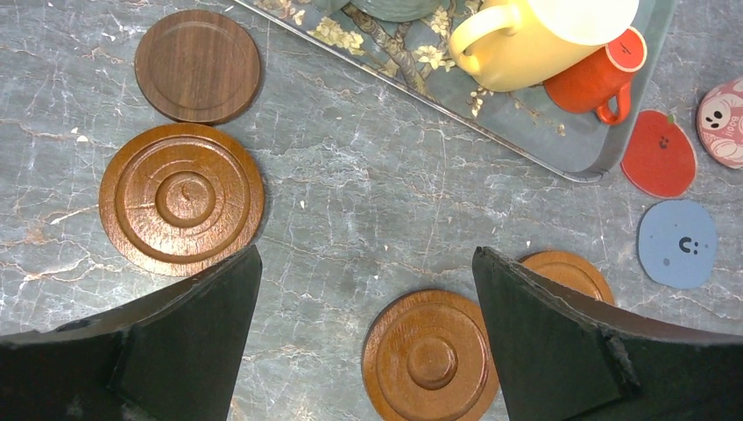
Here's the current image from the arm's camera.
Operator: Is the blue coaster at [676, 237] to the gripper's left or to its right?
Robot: right
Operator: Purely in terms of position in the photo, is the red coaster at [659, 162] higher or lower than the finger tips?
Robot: higher
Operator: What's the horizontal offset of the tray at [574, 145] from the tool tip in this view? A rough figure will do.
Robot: right 18 cm
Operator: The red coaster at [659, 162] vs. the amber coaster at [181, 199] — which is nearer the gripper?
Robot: the amber coaster
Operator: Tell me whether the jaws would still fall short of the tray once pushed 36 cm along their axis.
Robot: no
